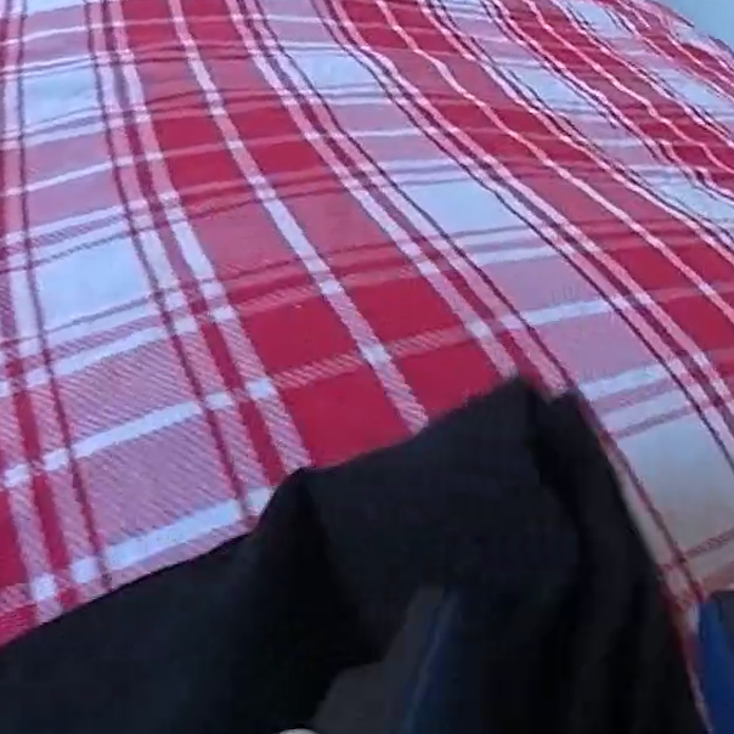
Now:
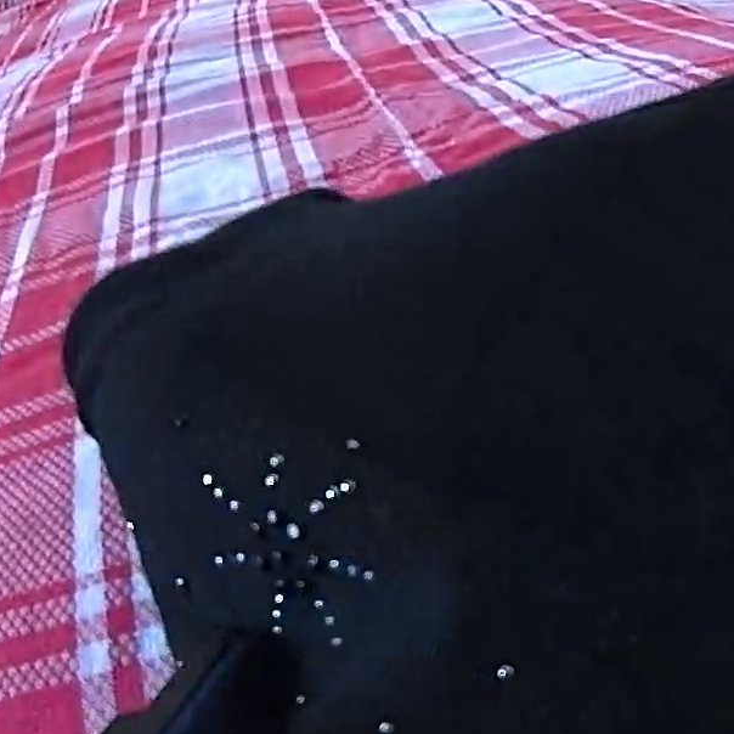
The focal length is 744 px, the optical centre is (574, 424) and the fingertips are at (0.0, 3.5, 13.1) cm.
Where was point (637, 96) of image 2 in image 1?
[134, 374]
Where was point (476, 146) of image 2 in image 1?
out of view
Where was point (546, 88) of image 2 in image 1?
[56, 314]
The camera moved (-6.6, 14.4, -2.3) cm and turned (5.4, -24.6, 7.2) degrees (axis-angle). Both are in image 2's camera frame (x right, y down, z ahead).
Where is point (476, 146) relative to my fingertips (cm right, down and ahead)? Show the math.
In image 1: out of view, so can't triangulate
Depth ~ 26.0 cm
Right of the camera ~ -3.6 cm
Down from the camera ~ -10.3 cm
Offset = (right, down, depth) - fingertips = (-3.6, -10.3, 26.0) - (0.0, 3.5, 13.1) = (-3.6, -13.8, 12.9) cm
Would the fingertips close on that exact spot? no
